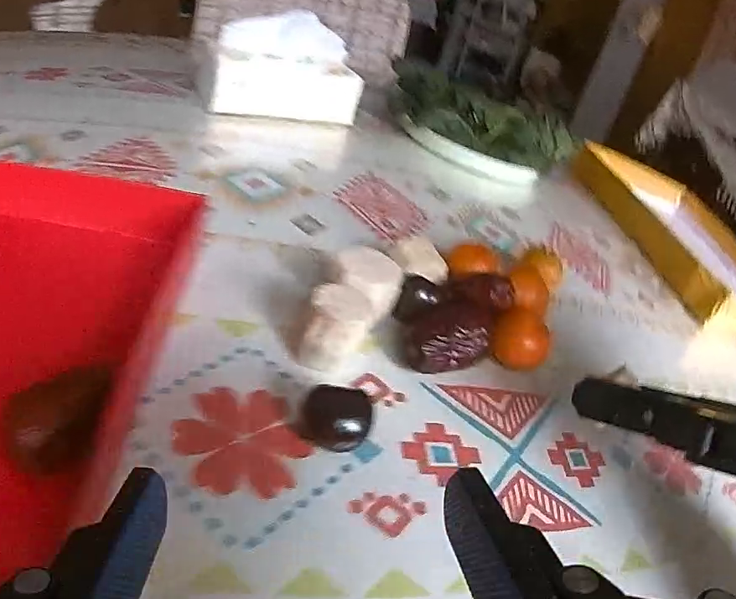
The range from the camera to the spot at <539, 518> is 20 cm.
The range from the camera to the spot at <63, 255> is 23 cm.
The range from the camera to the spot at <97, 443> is 13 cm.
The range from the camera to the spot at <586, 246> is 45 cm.
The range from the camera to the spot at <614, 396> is 20 cm.
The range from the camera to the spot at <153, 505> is 10 cm.
